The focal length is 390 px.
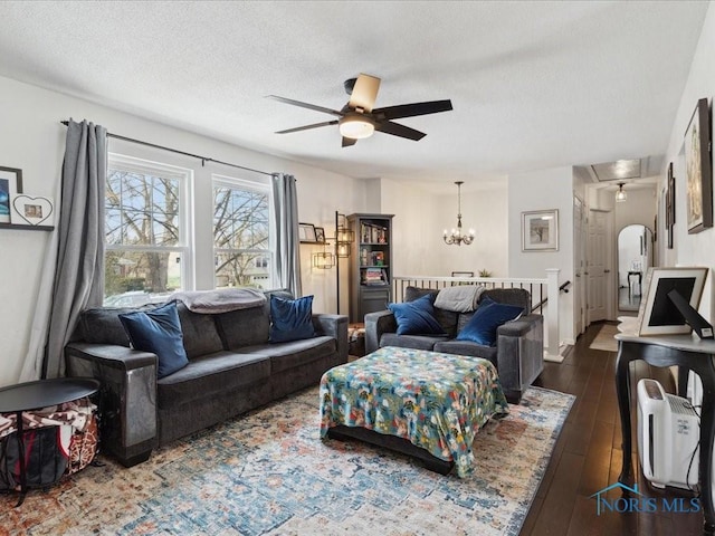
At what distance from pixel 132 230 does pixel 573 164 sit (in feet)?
17.4

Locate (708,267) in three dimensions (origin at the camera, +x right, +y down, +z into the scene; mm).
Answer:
(1873, -3, 2064)

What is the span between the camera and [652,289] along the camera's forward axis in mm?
1979

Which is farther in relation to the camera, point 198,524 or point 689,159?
point 689,159

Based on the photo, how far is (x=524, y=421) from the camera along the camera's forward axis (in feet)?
9.37

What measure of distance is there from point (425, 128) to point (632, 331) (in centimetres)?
253

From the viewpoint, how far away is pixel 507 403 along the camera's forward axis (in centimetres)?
306

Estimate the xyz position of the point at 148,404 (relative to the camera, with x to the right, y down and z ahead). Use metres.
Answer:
(-1.28, 0.84, 2.36)

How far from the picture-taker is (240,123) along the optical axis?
3547 mm

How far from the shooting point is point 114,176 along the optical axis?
3.35 metres

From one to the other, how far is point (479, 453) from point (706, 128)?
85.6 inches

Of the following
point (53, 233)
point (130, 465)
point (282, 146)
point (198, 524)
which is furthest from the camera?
point (282, 146)

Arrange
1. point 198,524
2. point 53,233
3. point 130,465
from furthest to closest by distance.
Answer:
point 53,233 → point 130,465 → point 198,524

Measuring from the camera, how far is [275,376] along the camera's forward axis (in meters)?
3.24

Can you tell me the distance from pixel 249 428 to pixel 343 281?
3.12 metres

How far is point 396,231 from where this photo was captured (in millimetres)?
6344

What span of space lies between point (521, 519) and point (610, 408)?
1817mm

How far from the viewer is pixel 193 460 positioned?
7.81ft

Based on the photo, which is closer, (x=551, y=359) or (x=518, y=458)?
(x=518, y=458)

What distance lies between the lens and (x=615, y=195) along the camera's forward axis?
7.65m

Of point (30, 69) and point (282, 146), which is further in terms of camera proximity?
point (282, 146)

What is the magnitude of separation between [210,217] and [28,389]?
2159 mm

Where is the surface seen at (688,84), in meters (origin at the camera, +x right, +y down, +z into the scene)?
(2.32, -1.29, 2.71)
